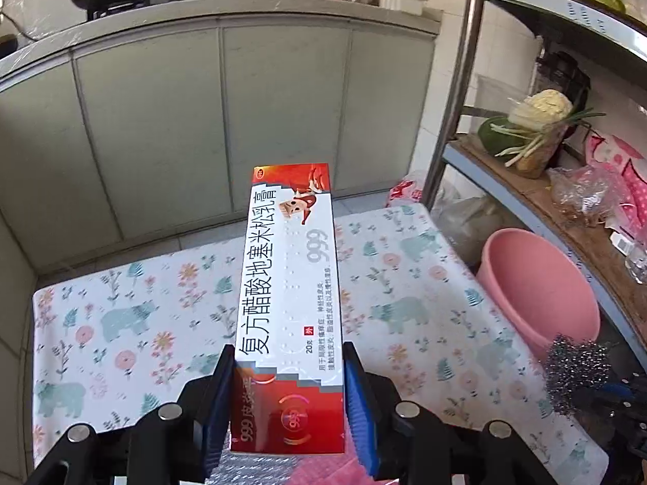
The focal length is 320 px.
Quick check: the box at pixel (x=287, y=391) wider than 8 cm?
No
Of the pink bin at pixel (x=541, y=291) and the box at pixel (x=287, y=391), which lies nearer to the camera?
The box is the nearer one.
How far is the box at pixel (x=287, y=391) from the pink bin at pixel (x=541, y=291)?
Roughly 54.0 cm in a straight line.
